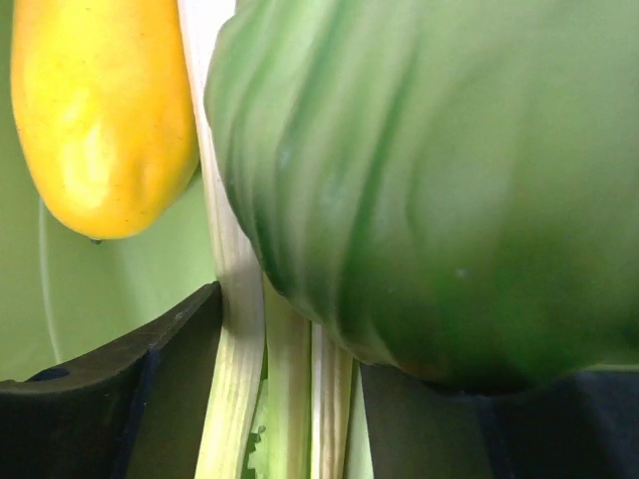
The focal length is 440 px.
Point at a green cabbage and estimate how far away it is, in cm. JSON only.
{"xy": [471, 145], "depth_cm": 7.0}
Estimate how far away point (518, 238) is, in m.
0.071
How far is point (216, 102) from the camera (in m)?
0.099
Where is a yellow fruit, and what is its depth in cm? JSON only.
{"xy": [103, 108], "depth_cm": 13.0}
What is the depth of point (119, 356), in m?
0.085
